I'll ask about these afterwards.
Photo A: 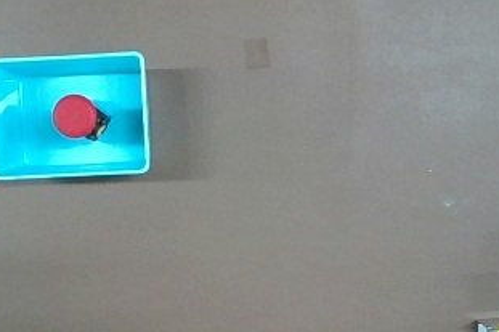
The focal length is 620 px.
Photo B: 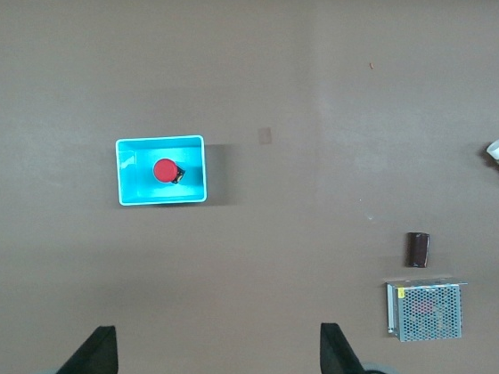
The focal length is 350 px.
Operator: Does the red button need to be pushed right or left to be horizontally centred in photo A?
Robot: right
